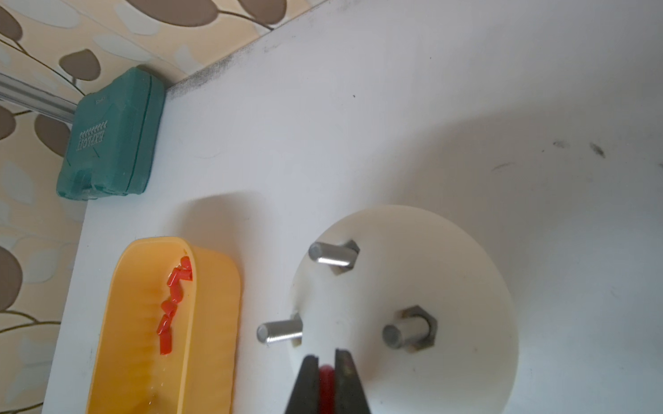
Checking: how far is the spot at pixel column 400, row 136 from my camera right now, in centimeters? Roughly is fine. approx. 26 centimeters
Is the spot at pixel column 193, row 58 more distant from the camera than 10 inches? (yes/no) yes
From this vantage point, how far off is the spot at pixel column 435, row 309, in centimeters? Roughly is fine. approx. 11 centimeters
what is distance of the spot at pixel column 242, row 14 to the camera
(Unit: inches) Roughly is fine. approx. 15 inches
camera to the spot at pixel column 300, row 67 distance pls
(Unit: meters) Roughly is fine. approx. 0.35 meters
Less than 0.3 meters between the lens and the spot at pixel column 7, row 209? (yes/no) no
